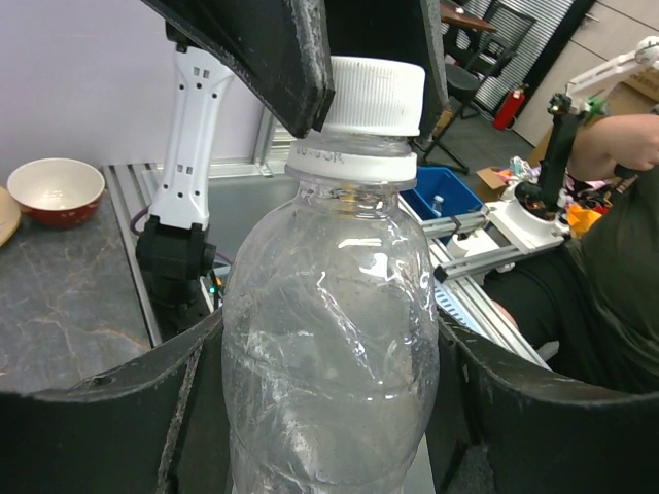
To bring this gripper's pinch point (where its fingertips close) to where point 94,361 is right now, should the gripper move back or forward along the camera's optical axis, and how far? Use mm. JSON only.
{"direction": "forward", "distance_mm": 329}

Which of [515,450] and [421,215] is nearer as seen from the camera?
[515,450]

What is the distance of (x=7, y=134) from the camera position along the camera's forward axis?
60.1 cm

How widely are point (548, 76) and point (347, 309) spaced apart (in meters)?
4.421

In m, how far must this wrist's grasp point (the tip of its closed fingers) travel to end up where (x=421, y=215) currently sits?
1.503

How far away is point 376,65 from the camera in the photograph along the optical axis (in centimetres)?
7.9

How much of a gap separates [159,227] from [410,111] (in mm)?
431

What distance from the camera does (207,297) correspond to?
1.927 ft

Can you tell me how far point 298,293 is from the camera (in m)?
0.087

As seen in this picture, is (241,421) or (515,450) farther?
(241,421)

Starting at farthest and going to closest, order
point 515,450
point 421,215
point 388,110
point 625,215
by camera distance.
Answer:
point 421,215
point 625,215
point 388,110
point 515,450

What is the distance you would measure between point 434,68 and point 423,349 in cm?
6.7

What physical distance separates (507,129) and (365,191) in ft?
14.708

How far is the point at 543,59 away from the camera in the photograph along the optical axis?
366.3 cm

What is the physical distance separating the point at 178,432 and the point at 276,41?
7.9 cm

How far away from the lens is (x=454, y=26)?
135.16 inches

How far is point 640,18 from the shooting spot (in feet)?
10.074

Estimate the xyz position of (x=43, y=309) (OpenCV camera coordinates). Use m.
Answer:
(-0.368, 0.077, 0.503)

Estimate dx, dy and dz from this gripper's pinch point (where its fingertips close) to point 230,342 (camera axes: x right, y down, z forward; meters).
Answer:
(-0.023, 0.004, -0.054)

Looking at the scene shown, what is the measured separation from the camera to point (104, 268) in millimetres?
571

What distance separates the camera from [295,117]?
82mm

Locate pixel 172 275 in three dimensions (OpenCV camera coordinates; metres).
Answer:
(-0.194, 0.032, 0.477)

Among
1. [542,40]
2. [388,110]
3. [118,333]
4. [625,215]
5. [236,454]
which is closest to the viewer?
[388,110]

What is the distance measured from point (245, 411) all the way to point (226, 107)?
0.730 meters

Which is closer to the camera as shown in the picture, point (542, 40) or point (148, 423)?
point (148, 423)

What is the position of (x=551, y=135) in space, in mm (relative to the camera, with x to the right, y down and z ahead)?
(468, -246, 867)

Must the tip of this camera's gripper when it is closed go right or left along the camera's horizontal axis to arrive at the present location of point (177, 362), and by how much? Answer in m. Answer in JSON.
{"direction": "left", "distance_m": 0.031}
